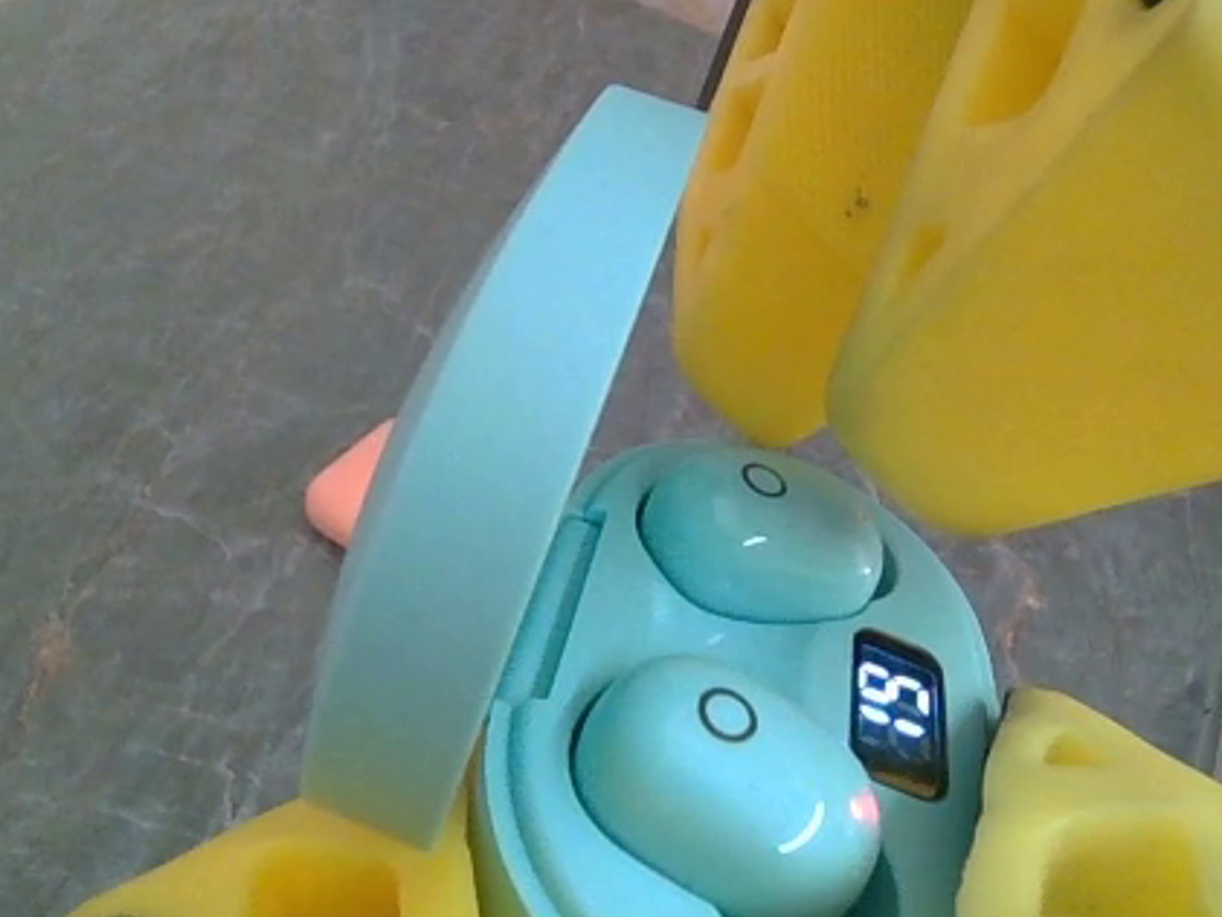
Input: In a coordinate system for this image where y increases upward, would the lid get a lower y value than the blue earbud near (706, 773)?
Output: no
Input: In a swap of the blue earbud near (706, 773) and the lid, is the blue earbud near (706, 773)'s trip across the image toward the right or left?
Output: left
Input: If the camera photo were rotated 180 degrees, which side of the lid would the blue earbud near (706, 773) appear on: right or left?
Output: left
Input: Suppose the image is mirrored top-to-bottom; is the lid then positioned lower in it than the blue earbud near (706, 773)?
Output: yes
